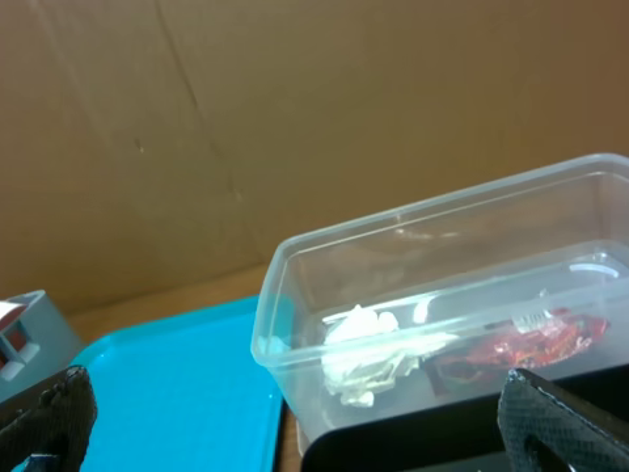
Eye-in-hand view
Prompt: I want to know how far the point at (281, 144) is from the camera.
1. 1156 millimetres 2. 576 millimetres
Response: 2.

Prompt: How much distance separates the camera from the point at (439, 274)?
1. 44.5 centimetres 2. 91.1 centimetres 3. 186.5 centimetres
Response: 1.

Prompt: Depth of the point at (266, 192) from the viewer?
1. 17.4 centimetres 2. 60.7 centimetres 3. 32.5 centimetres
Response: 2.

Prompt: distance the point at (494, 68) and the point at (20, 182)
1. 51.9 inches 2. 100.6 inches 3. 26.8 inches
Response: 3.

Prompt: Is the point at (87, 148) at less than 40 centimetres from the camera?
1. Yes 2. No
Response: 2.

